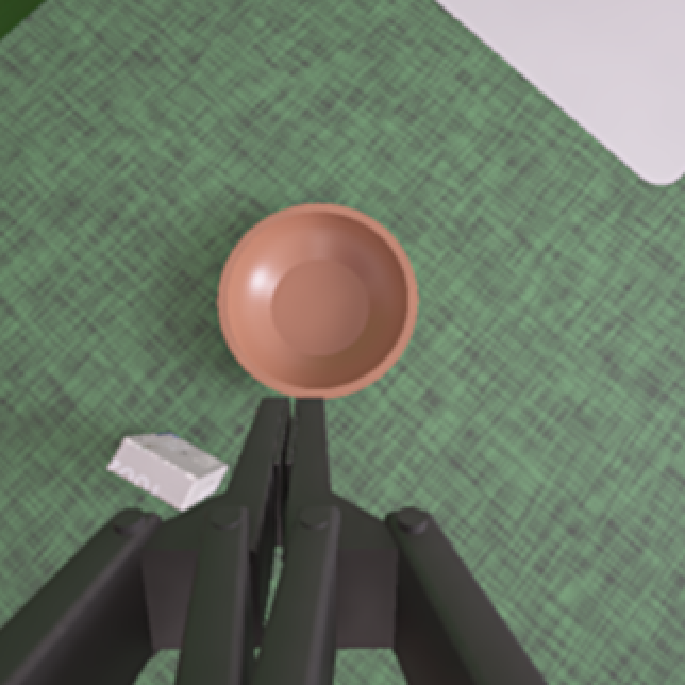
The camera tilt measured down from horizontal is 83°.
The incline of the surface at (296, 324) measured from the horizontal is 0°.
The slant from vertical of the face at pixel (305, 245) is 54°.
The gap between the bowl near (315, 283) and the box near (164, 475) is 40 mm.
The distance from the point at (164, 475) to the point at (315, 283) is 110 mm.
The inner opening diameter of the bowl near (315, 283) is 80 mm.
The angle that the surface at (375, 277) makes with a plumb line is 54°.
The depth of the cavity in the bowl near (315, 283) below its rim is 20 mm.
